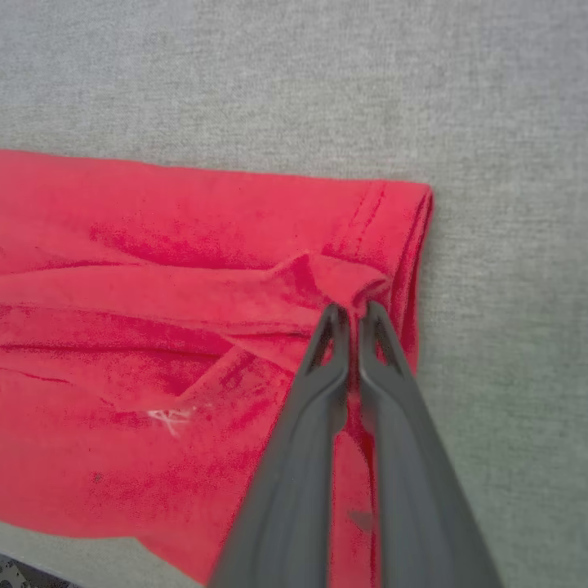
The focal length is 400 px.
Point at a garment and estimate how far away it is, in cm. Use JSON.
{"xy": [91, 295], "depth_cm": 14.4}
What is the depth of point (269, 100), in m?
0.148
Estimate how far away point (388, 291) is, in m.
0.116
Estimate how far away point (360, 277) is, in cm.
10.9
